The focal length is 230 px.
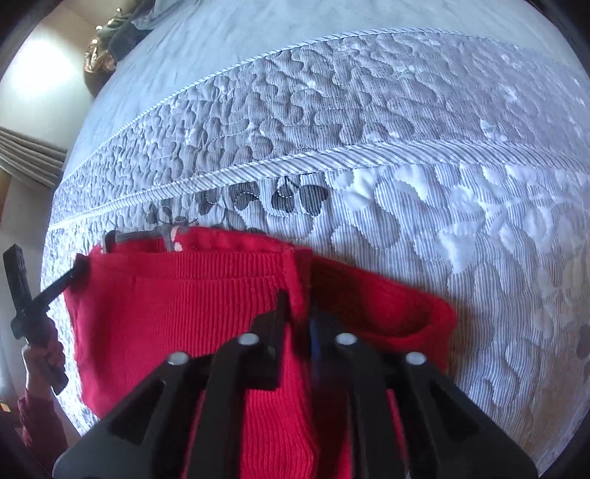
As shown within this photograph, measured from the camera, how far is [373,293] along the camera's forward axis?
0.113m

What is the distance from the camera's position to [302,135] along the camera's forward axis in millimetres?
155

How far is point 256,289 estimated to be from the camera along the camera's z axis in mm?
141

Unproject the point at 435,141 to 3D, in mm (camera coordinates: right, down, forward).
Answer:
(89, -65, 114)

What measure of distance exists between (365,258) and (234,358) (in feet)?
0.285

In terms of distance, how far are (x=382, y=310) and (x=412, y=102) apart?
5.58 inches

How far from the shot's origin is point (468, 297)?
0.092 m

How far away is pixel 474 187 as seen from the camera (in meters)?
0.100

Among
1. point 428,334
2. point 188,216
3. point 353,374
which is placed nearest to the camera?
point 353,374

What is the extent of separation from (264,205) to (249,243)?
2.9 cm

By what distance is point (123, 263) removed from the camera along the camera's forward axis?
18.5 centimetres

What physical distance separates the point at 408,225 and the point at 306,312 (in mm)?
72

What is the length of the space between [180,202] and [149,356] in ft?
0.475

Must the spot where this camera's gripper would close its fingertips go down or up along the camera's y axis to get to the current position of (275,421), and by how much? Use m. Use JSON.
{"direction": "down", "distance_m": 0.072}

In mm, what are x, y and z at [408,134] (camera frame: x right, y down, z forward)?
(73, -71, 123)

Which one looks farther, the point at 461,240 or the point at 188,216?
the point at 188,216

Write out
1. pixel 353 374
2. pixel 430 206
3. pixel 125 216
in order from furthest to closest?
pixel 125 216 → pixel 430 206 → pixel 353 374

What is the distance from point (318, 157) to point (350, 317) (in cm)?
10.4

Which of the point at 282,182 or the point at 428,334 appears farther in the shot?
the point at 282,182

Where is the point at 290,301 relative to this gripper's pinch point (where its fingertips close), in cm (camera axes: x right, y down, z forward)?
(-0.4, -0.8, -2.0)

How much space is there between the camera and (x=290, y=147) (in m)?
0.158

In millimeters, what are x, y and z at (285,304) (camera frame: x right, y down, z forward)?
(-5, 30, 107)

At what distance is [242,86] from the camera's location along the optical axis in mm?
197

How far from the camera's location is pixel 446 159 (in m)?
0.110

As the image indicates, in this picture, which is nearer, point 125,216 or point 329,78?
point 329,78

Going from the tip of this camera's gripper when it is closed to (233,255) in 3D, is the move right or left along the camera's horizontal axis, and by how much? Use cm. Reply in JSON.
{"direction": "left", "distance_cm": 4.4}

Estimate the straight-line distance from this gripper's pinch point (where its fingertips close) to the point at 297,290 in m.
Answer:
0.022
